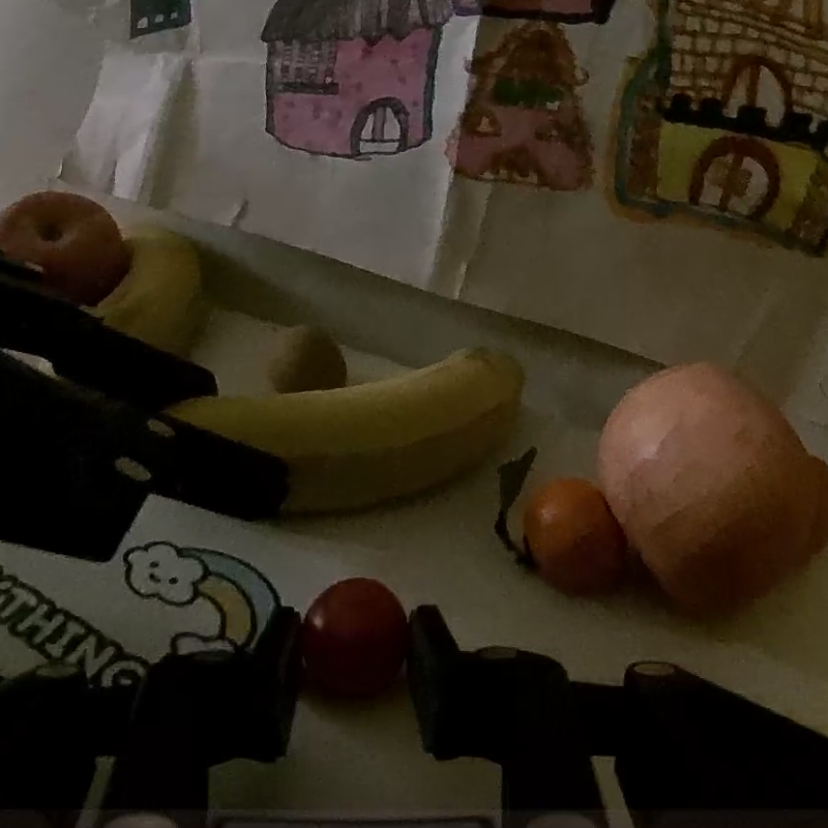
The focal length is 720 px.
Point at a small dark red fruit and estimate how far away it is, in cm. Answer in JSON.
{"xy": [353, 637], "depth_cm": 14.8}
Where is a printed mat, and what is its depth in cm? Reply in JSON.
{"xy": [37, 633], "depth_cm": 17.1}
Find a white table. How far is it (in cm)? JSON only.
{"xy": [733, 652], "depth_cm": 17.3}
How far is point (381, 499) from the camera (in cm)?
21.8
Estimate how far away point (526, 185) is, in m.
0.220
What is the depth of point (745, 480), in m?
0.154
